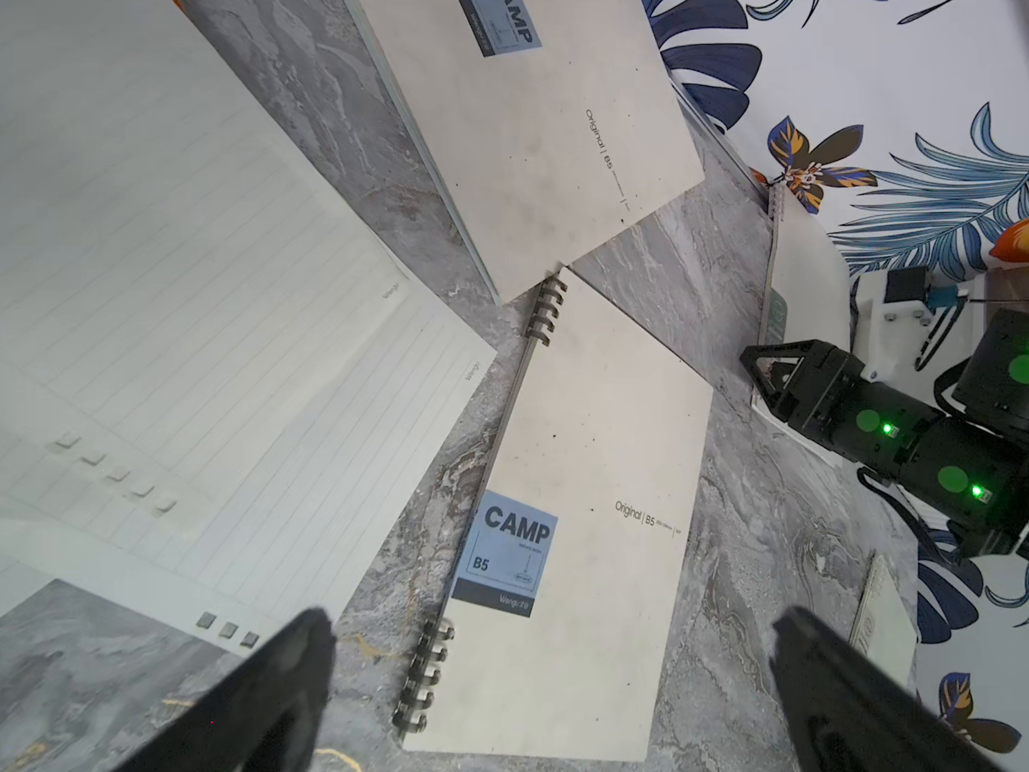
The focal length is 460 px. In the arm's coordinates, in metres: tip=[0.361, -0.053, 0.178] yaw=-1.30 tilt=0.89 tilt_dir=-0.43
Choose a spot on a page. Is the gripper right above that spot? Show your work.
Page: pixel (150, 281)
Spot straight below the gripper: (347, 535)
Gap right in the image ≈ -0.081 m
Gap up in the image ≈ 0.100 m
Image right, in the arm's axes = (cos(yaw), sin(yaw)) = (cos(-1.30), sin(-1.30)) = (0.267, -0.964)
Image up, in the arm's axes = (-sin(yaw), cos(yaw)) = (0.964, 0.267)
Move = gap right × image right + gap up × image up = -0.081 × (0.267, -0.964) + 0.100 × (0.964, 0.267) = (0.075, 0.105) m
Goal = tip + move = (0.361, -0.053) + (0.075, 0.105) = (0.436, 0.052) m
Length of the move = √(0.075² + 0.105²) = 0.129 m
Lined up (within 0.02 m)? 0.129 ≥ 0.02, so no
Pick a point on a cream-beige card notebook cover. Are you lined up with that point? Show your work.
Cream-beige card notebook cover: pixel (542, 653)
Spot straight below the gripper: (347, 535)
Gap right in the image ≈ 0.115 m
Gap up in the image ≈ -0.075 m
Image right, in the arm's axes = (cos(yaw), sin(yaw)) = (cos(-1.30), sin(-1.30)) = (0.267, -0.964)
Image up, in the arm's axes = (-sin(yaw), cos(yaw)) = (0.964, 0.267)
Move = gap right × image right + gap up × image up = 0.115 × (0.267, -0.964) + (-0.075) × (0.964, 0.267) = (-0.042, -0.131) m
Goal = tip + move = (0.361, -0.053) + (-0.042, -0.131) = (0.319, -0.184) m
Length of the move = √((-0.042)² + (-0.131)²) = 0.138 m
Lined up (within 0.02 m)? 0.138 ≥ 0.02, so no
